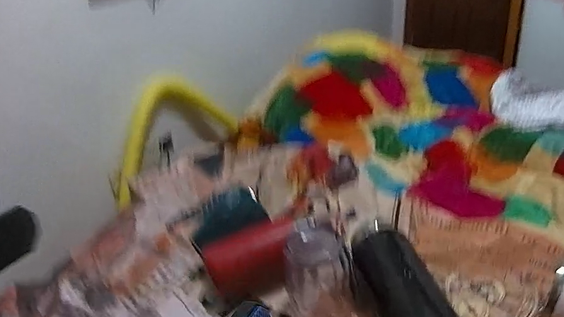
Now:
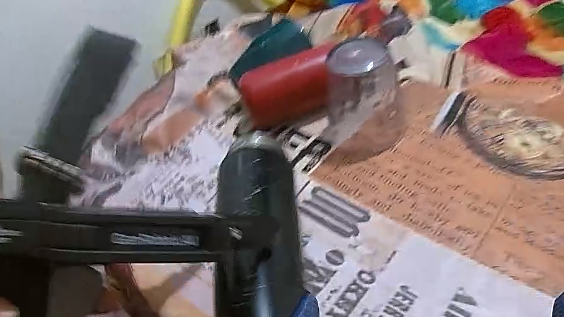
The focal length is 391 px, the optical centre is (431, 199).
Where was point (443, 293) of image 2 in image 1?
out of view
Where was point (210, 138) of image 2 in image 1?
[179, 304]
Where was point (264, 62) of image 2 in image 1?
[223, 234]
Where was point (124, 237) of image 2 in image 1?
moved
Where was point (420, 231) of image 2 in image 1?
out of view
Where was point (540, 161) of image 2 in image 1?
out of view
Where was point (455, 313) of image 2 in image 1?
out of view
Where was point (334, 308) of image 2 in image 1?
out of view
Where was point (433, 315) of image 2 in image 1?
out of view
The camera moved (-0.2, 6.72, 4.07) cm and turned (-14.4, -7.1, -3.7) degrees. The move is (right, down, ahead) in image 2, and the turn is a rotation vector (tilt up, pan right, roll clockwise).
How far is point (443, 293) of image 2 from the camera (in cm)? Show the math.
In image 1: out of view, so can't triangulate
Depth ~ 25.9 cm
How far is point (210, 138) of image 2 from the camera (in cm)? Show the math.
In image 1: (179, 304)
Lens distortion: too large to triangulate
Depth ~ 36.3 cm
